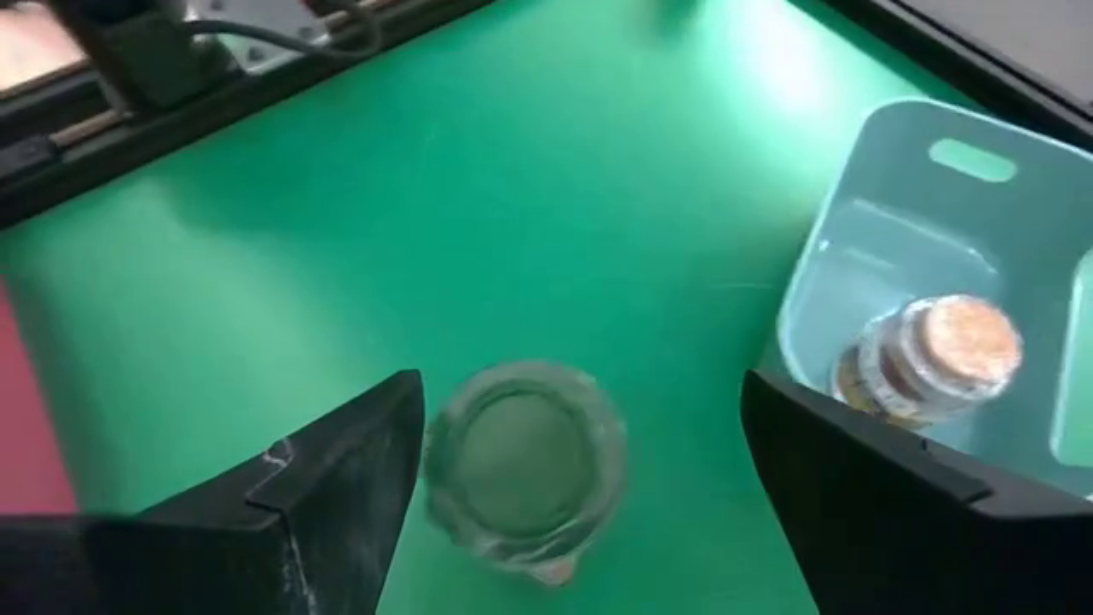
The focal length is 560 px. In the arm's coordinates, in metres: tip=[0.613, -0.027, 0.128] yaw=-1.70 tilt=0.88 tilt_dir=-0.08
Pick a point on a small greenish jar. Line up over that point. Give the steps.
Small greenish jar: at (520, 460)
Where the gripper would land: (594, 424)
Error right in the picture ≈ -0.017 m
Error up in the picture ≈ -0.008 m
Picture right, in the arm's axes = (cos(yaw), sin(yaw)) = (cos(-1.70), sin(-1.70)) = (-0.129, -0.992)
Picture up, in the arm's axes = (-sin(yaw), cos(yaw)) = (0.992, -0.129)
Move = error right × picture right + error up × picture up = -0.017 × (-0.129, -0.992) + (-0.008) × (0.992, -0.129) = (-0.006, 0.018) m
Target = tip + move = (0.613, -0.027) + (-0.006, 0.018) = (0.607, -0.009) m
Distance to move = √((-0.006)² + 0.018²) = 0.019 m
Lined up before moving (within 0.02 m)? 0.019 < 0.02, so yes
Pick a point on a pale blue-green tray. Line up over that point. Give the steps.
Pale blue-green tray: at (888, 240)
Where the gripper would land: (594, 424)
Error right in the picture ≈ 0.151 m
Error up in the picture ≈ 0.124 m
Picture right, in the arm's axes = (cos(yaw), sin(yaw)) = (cos(-1.70), sin(-1.70)) = (-0.129, -0.992)
Picture up, in the arm's axes = (-sin(yaw), cos(yaw)) = (0.992, -0.129)
Move = error right × picture right + error up × picture up = 0.151 × (-0.129, -0.992) + 0.124 × (0.992, -0.129) = (0.104, -0.166) m
Target = tip + move = (0.613, -0.027) + (0.104, -0.166) = (0.717, -0.193) m
Distance to move = √(0.104² + (-0.166)²) = 0.196 m
Lined up before moving (within 0.02 m)? 0.196 ≥ 0.02, so no
